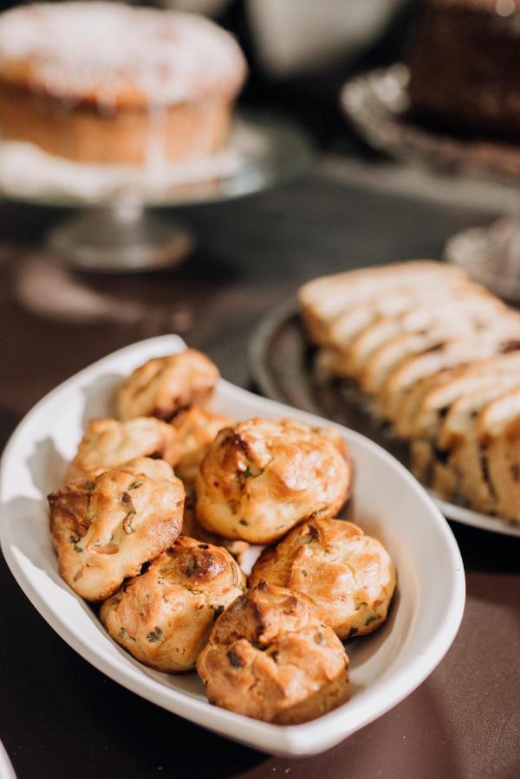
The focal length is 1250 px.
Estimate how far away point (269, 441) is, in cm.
54.4
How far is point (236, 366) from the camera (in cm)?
80.0
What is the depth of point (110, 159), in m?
0.98
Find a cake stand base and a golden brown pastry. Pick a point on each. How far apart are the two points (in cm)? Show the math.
Cake stand base: at (120, 241), depth ≈ 99.4 cm
Golden brown pastry: at (269, 479), depth ≈ 52.9 cm
Difference across the image ≈ 19.4 cm
Depth difference = 99.4 - 52.9 = 46.5 cm
Total distance = sqrt(difference across the image^2 + depth difference^2) = sqrt(19.4^2 + 46.5^2) = 50.4 cm
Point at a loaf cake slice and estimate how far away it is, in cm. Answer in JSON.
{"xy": [364, 287], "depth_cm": 80.4}
